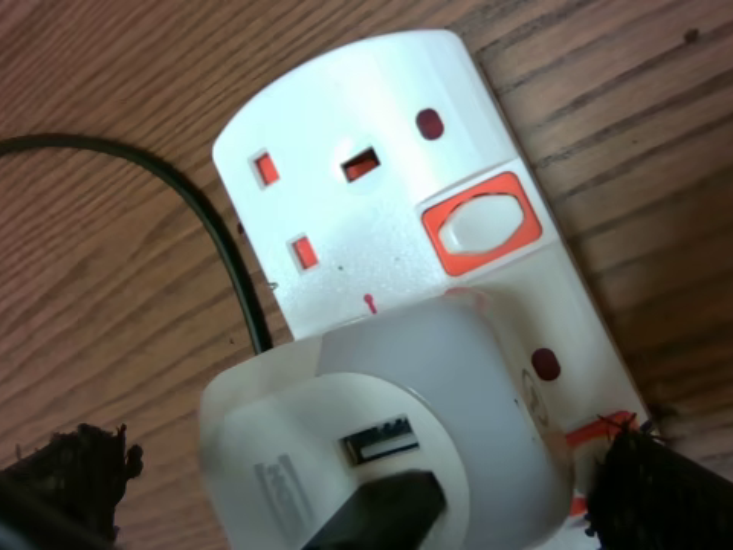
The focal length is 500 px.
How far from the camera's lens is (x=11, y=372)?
21.0 centimetres

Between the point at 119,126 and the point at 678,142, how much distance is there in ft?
0.54

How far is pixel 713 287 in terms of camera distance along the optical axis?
10.9 centimetres

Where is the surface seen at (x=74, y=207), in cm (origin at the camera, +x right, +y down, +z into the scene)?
(-10.8, -2.5, 18.2)

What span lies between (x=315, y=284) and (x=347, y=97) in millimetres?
43

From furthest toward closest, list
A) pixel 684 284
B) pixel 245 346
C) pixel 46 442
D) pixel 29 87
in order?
pixel 46 442 → pixel 29 87 → pixel 245 346 → pixel 684 284

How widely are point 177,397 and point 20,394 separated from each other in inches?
3.47

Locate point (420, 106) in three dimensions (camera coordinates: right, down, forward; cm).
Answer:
(1.1, -3.5, 10.3)

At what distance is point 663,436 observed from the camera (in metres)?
0.12

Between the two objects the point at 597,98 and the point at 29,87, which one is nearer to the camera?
the point at 597,98

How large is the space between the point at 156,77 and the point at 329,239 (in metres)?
0.09

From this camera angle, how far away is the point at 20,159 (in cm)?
18.9

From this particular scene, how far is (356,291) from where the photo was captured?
113mm

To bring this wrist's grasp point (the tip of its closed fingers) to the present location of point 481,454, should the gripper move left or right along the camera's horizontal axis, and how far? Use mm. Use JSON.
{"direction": "right", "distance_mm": 17}

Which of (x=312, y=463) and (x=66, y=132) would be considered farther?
(x=66, y=132)

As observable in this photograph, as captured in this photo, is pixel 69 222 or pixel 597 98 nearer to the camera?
pixel 597 98

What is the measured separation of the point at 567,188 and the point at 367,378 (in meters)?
0.07

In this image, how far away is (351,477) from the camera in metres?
0.08

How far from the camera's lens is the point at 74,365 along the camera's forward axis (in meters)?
0.19

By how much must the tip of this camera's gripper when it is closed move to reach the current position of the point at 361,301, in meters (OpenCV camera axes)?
(-0.001, -0.028, 0.018)

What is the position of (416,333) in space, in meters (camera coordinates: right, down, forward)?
(0.008, 0.009, 0.079)

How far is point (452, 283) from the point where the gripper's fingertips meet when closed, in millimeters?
39

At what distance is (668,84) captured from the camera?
10.7 cm

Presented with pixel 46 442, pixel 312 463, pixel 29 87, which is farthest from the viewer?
pixel 46 442

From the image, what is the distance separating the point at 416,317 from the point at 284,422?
0.03 metres

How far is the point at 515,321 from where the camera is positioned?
0.10 metres

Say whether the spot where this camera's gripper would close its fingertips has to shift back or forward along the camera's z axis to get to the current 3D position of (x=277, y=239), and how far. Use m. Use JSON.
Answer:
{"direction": "forward", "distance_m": 0.025}
